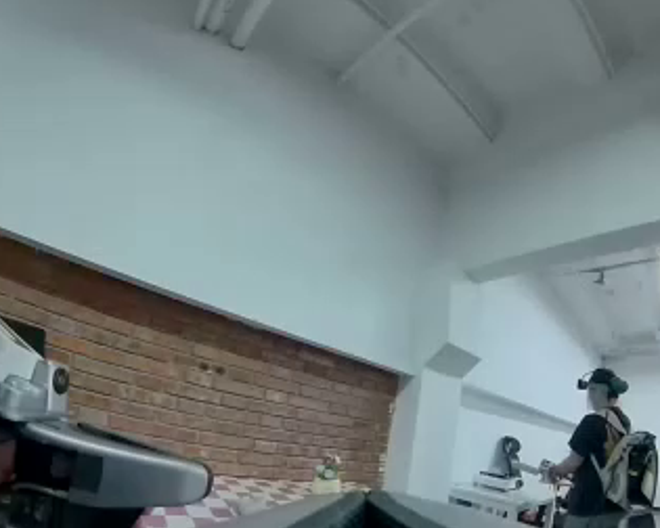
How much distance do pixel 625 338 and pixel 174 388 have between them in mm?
5924

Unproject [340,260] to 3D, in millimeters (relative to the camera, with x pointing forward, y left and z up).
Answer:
(1657, -53, 18)

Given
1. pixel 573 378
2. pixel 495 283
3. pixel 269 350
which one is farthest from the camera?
pixel 573 378

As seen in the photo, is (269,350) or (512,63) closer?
(269,350)

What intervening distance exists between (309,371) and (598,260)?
3136 millimetres

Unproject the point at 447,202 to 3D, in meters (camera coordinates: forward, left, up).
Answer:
(2.328, -0.869, 0.491)

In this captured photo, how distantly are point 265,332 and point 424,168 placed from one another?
5.597ft

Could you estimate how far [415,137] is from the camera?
237.2 centimetres

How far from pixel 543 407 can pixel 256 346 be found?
10.233 feet

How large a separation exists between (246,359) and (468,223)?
164.6 cm

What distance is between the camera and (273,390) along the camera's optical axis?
4.562 ft

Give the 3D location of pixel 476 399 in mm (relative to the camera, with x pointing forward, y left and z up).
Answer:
(2271, -1218, -1091)

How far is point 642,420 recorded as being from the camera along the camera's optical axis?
10.252 feet

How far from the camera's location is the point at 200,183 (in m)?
1.346

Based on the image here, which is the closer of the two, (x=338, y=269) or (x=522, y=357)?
(x=338, y=269)

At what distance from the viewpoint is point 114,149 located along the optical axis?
3.845 ft

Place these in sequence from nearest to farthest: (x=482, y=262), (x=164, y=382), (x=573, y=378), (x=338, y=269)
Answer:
(x=164, y=382) → (x=338, y=269) → (x=482, y=262) → (x=573, y=378)

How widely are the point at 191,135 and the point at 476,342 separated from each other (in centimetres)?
191.0

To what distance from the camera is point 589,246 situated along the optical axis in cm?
137.1

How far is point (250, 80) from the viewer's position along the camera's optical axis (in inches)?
64.81

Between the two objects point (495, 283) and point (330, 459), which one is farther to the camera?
point (495, 283)

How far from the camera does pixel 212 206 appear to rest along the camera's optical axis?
53.05 inches

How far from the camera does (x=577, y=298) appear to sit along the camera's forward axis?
3298mm
